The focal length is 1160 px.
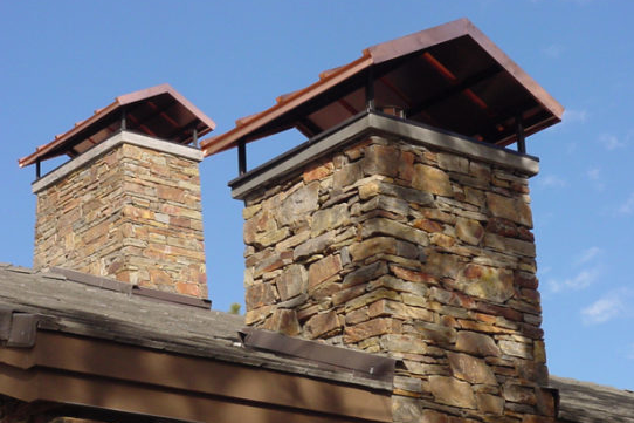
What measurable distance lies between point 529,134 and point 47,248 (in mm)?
8015

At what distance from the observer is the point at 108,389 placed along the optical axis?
6.32 meters

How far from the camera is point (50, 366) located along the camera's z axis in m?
6.10

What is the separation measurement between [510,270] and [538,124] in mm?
1519

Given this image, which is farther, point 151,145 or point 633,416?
point 151,145

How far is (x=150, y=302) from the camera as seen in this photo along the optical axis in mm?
11472

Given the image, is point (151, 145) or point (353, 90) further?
point (151, 145)

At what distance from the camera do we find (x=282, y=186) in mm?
9118

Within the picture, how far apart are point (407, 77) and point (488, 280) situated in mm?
1792

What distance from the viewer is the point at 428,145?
8.75m

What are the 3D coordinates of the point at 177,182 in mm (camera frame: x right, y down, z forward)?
(-1822, -381, 15087)

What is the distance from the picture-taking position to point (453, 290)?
840cm

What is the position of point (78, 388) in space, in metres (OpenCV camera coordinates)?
(-1.27, 0.95, 6.20)

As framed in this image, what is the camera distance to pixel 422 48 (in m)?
8.85

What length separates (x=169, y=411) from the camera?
21.5 ft

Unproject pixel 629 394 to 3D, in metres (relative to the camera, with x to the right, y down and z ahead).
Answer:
(3.39, 1.98, 12.53)

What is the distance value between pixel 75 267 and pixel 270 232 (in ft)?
21.1

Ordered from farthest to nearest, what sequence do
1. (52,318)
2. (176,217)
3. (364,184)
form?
(176,217)
(364,184)
(52,318)

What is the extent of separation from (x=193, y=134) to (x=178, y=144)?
38cm

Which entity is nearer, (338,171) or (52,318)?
(52,318)

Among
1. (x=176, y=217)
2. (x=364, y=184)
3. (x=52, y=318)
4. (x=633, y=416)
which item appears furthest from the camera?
(x=176, y=217)

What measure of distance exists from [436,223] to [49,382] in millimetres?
3431

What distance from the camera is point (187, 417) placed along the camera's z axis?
261 inches
